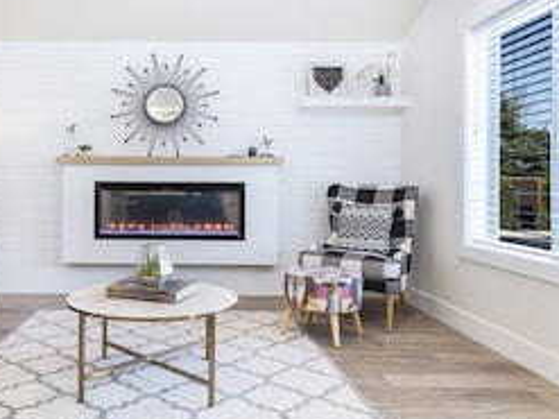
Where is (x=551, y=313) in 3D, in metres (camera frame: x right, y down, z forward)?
(1.36, 0.55, 3.15)

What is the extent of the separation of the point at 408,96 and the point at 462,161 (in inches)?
46.1

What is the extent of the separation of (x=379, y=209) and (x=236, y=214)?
3.97 ft

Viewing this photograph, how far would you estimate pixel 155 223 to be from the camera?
4783 mm

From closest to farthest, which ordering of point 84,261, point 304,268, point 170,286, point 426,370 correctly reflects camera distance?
point 170,286 < point 426,370 < point 304,268 < point 84,261

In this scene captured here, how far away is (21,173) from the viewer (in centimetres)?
460

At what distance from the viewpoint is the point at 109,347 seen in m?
3.05

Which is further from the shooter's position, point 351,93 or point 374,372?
point 351,93

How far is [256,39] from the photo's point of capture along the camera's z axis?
491 centimetres

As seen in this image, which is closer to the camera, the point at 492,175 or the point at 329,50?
the point at 492,175

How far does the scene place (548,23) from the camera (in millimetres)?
3424

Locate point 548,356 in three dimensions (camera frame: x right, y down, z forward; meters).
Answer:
(1.34, 0.77, 3.14)

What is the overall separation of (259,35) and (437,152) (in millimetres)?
1812

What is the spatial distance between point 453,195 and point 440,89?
0.87 meters

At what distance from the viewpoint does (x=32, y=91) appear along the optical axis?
4.61 metres

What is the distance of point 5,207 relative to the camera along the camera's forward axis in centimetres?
458

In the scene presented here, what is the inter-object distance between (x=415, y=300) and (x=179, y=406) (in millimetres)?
2813

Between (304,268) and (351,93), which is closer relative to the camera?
(304,268)

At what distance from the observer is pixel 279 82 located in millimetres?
5035

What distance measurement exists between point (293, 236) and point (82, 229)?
1.91 meters

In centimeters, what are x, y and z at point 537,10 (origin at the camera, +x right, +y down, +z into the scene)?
(143, -115, 348)

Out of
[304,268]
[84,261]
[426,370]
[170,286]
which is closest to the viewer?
[170,286]

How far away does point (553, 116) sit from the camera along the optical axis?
338 centimetres
